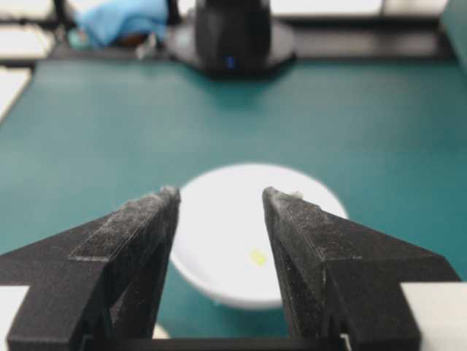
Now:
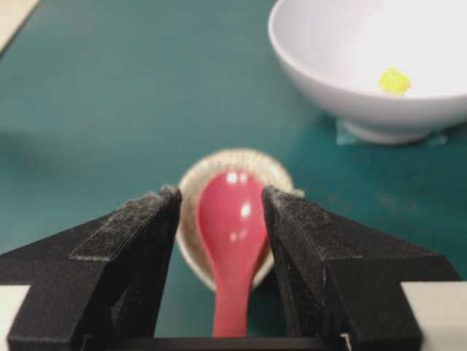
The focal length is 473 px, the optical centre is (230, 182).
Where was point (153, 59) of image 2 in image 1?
[76, 212]
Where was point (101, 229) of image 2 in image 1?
on the gripper
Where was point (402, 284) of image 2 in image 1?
on the gripper
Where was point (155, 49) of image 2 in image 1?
[78, 201]
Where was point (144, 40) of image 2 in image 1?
[70, 191]
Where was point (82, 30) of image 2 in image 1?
[18, 176]
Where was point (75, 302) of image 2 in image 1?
on the gripper
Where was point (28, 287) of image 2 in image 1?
on the gripper
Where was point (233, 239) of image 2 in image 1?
out of view
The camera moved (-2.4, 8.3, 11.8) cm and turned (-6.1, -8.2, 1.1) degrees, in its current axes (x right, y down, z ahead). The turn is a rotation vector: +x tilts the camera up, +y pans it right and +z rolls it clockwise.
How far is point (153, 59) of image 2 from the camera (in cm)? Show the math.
Match in image 1: (76, 212)
Lens distortion: small
Corrected for the turn = (76, 212) rotated by (6.1, 8.2, -1.1) degrees = (148, 164)
Disparity in y = 164 - 59 = 105 px
Pixels from centre = 164 - 182 = -18 px
Depth = (focal length × move down - pixels from centre × move ahead) / disparity = (473 × 8.3 - (-18) × 11.8) / 105 = (3925.9 - (-212.4)) / 105 = 4138.3 / 105 = 39.4 cm
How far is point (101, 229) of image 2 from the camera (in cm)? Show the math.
Match in image 1: it moves with the camera, so can't triangulate
Depth by eye ≈ 11.3 cm
